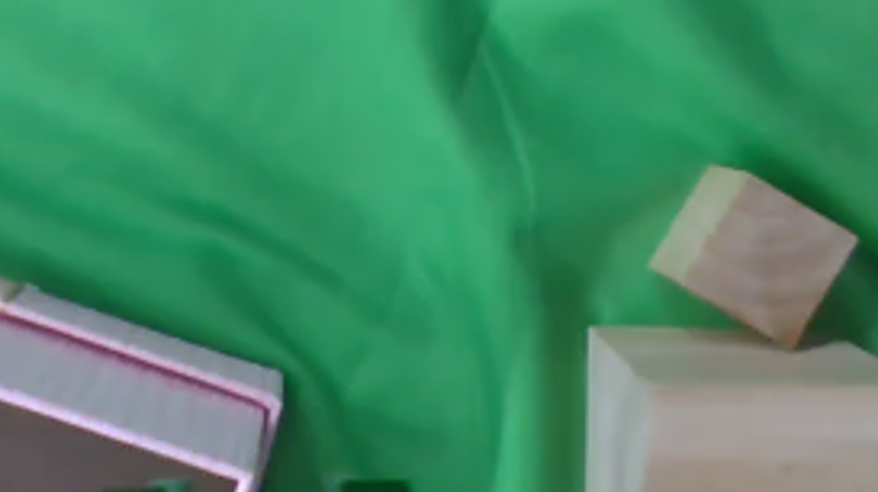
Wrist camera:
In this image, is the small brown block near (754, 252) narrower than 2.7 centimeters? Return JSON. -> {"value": false}
